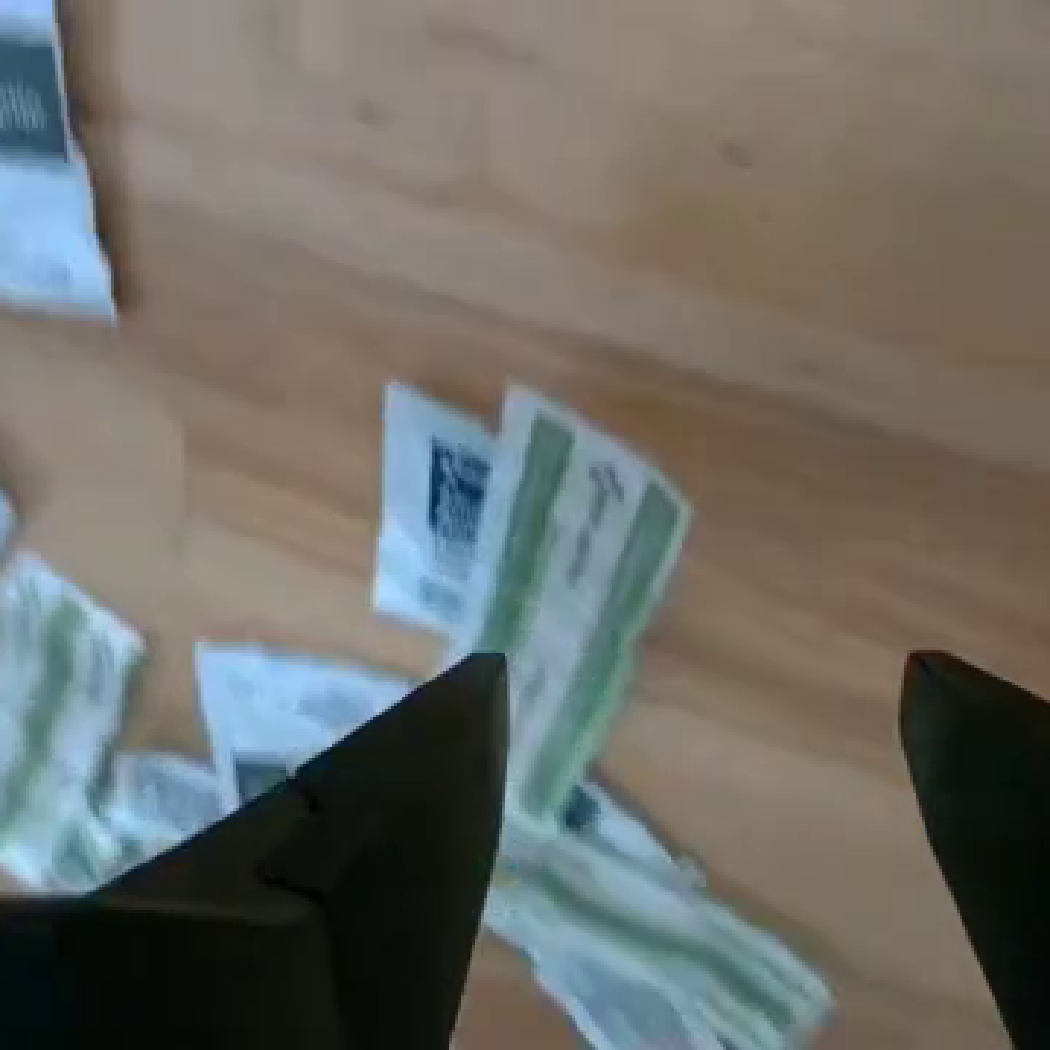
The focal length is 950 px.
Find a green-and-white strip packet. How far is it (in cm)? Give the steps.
Pixel: (584, 529)
Edge pixels: (475, 592), (640, 629)
Apparent size = sqrt((640 - 475)^2 + (629 - 592)^2) = 169 px
True size ≈ 3.2 cm
Depth = focal length * true size / apparent size = 950 * 3.2 / 169 = 18.0 cm
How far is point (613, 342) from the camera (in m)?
0.153
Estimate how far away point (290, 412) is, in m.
0.173
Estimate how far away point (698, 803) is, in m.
0.190
